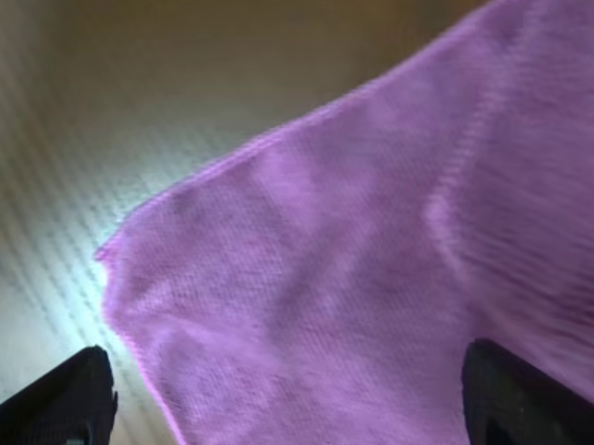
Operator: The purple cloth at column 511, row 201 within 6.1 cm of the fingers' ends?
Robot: no
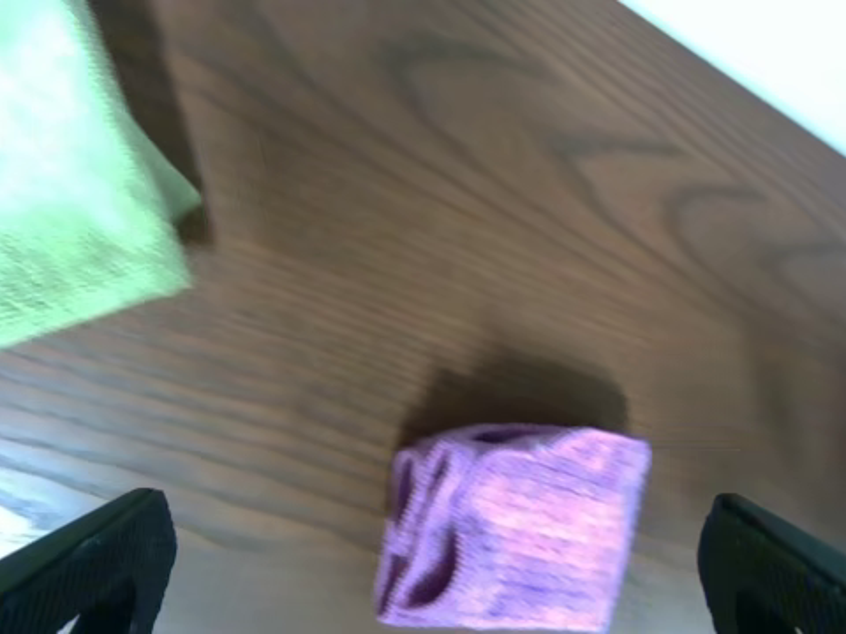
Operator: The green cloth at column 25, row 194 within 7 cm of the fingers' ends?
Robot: no
